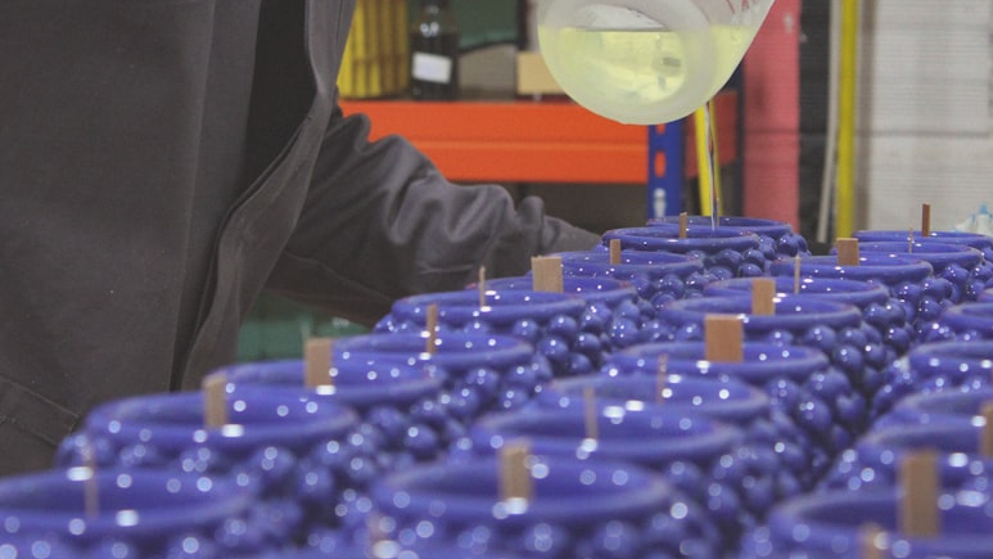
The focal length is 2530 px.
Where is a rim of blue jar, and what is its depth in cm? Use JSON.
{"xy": [952, 536], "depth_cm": 92.5}
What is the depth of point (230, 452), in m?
0.986
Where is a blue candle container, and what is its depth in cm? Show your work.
Position in the image: (242, 449)
Opposite edges: (82, 425), (378, 469)
Size in the image = √((378 − 82)² + (469 − 425)²) = 299 px
Real size ≈ 11.7 cm
Distance from the camera = focal length × real size ÷ size in the image = 2530 × 11.7 ÷ 299 = 99.0 cm
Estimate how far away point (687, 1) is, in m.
1.467
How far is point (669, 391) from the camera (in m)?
1.045
